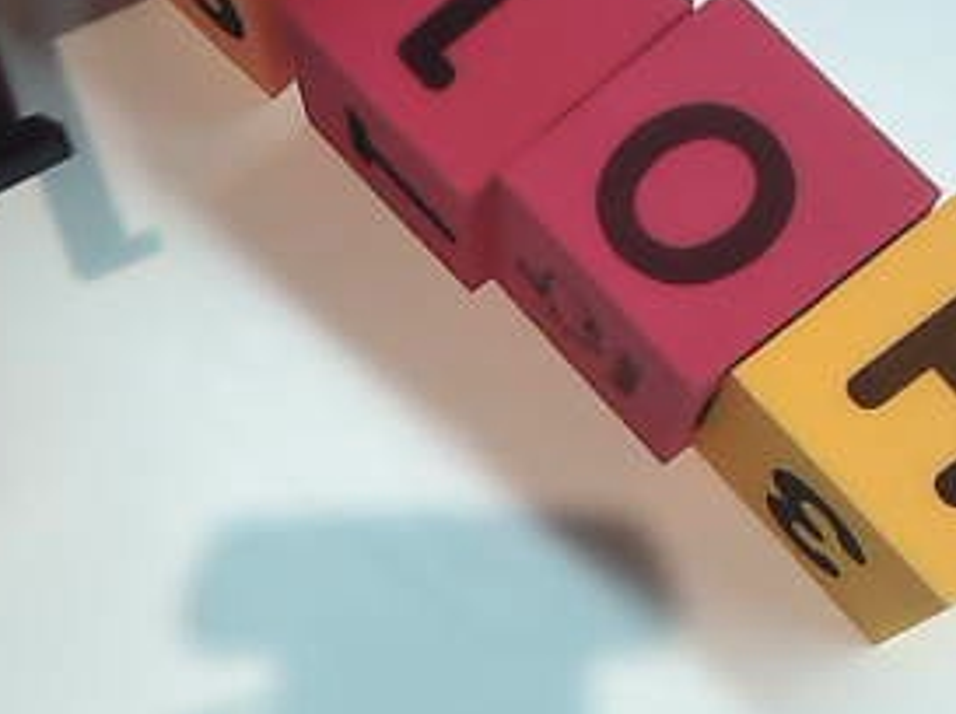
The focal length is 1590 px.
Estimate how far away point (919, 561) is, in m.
0.24
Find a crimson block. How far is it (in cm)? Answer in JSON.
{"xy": [716, 183], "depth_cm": 25.6}
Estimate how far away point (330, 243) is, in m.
0.32
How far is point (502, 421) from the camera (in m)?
0.31
